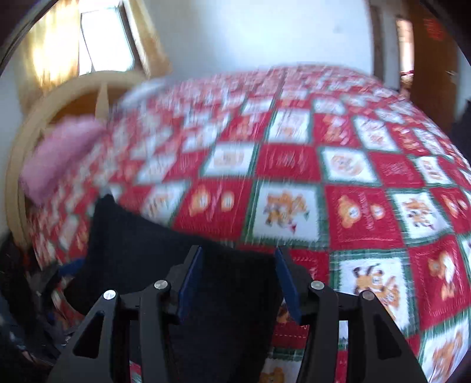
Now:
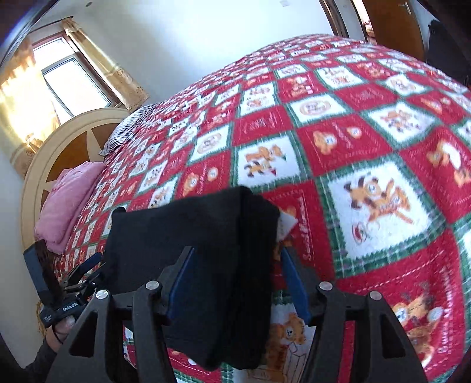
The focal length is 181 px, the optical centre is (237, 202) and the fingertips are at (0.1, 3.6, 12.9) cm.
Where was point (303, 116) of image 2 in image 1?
[332, 171]
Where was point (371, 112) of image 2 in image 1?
[396, 192]
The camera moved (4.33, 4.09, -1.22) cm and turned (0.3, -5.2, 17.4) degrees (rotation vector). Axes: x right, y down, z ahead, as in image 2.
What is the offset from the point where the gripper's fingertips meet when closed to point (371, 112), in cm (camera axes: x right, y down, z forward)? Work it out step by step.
Same point in image 1: (396, 192)
Lens distortion: too large to triangulate
Depth by eye ≈ 17.2 cm
Right of the camera ≈ 18.1 cm
Down from the camera ≈ -12.2 cm
Offset = (right, down, depth) − fingertips = (18.1, -12.2, 17.2) − (0.1, 3.6, 12.9) = (18.0, -15.8, 4.3) cm
Between the fingers? no
